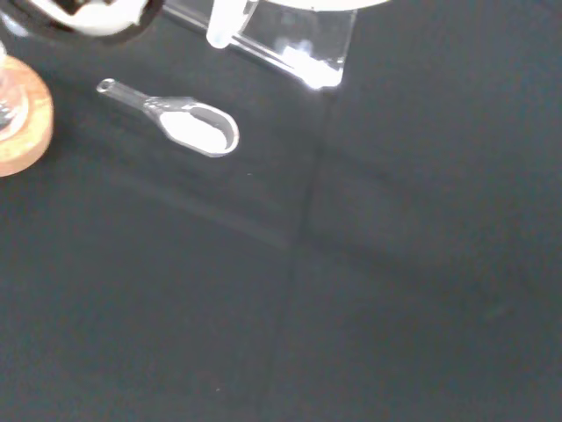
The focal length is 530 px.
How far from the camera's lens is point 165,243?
0.391m

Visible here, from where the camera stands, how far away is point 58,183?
37.3 centimetres

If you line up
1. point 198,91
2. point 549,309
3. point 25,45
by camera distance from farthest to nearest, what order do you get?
point 549,309, point 198,91, point 25,45

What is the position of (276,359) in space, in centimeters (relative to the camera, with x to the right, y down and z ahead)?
(-0.6, 11.0, 40.2)

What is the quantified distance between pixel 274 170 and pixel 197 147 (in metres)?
0.068

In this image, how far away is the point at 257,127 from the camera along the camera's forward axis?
447mm

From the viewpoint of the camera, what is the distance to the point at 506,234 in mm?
527

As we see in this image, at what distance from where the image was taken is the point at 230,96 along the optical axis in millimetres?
445

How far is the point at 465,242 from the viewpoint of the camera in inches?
19.87

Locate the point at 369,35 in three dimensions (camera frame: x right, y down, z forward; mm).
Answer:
(83, -171, 523)

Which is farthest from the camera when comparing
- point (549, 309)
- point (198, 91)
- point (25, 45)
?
point (549, 309)

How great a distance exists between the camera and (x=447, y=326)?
47.1 centimetres

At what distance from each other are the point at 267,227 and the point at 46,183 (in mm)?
162

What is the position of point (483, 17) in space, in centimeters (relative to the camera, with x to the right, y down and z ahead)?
(22.0, -21.5, 59.7)

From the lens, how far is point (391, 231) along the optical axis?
47.4 cm

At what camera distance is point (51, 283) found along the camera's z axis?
1.163 ft

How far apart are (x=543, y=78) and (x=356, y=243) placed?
329 mm

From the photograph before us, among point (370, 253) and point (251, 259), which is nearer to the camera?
point (251, 259)

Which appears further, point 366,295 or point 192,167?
point 366,295

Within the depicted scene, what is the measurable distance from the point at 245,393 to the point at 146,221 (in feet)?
0.470

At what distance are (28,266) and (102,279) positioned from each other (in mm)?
46

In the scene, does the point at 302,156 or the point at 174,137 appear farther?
the point at 302,156

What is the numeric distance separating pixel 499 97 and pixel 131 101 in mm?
384
